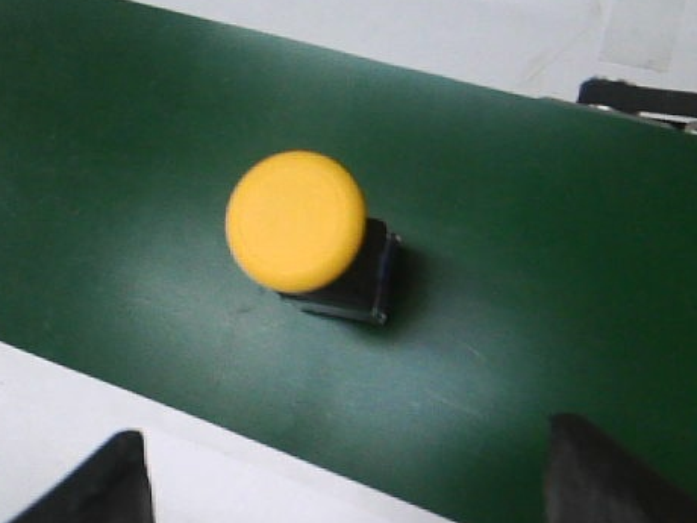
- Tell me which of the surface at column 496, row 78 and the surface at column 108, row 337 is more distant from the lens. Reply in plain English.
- Of the surface at column 496, row 78 and the surface at column 108, row 337, the one with the larger depth is the surface at column 496, row 78.
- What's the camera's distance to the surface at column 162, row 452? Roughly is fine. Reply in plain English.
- In this image, the depth of the surface at column 162, row 452 is roughly 337mm.
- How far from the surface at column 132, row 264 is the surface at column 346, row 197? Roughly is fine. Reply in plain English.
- As the crow flies, the surface at column 346, row 197 to the surface at column 132, row 264 is 131mm.
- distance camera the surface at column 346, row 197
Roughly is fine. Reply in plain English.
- Measured from the camera, the surface at column 346, row 197 is 181mm away.
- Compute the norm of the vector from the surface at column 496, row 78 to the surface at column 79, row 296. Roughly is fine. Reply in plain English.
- The distance separating the surface at column 496, row 78 and the surface at column 79, row 296 is roughly 206mm.
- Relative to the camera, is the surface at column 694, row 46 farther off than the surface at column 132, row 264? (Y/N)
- Y
